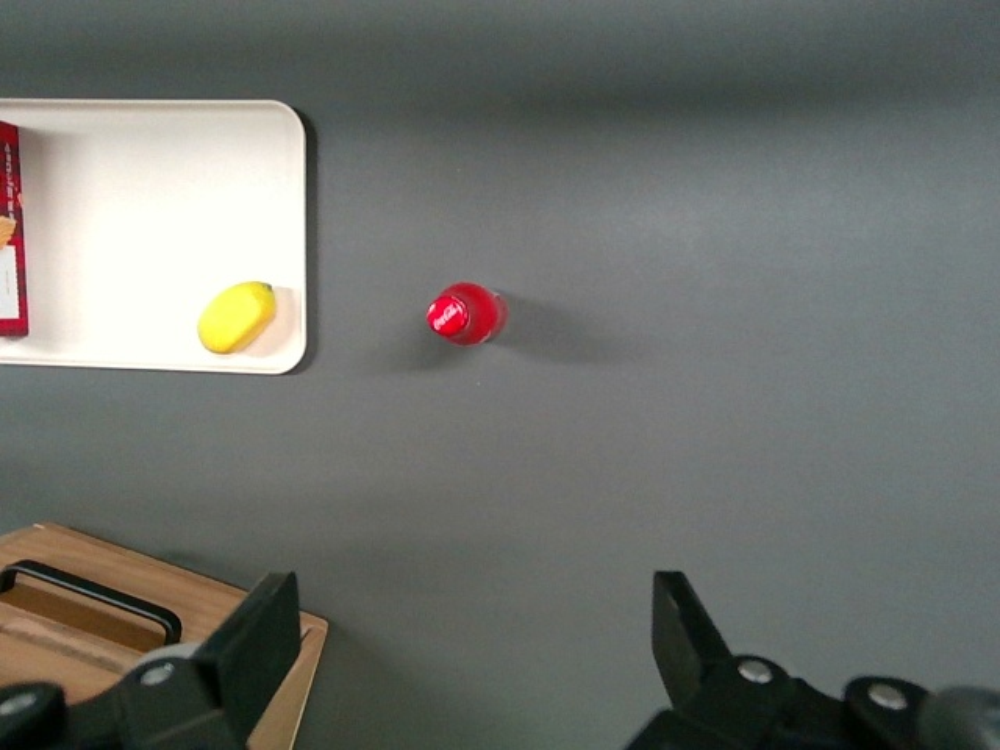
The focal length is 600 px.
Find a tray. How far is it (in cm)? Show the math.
Position in the image: (161, 203)
Endpoints: (151, 368), (154, 102)
Size in pixels = sqrt((154 - 151)**2 + (368 - 102)**2) = 266 px
Actual size ~ 26.8 cm
Depth = focal length * actual size / size in pixels = 600 * 26.8 / 266 = 60.5 cm
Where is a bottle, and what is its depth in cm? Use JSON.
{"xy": [466, 313], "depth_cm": 44.6}
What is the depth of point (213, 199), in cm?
60.1
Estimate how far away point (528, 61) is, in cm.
56.4
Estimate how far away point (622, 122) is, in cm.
56.3
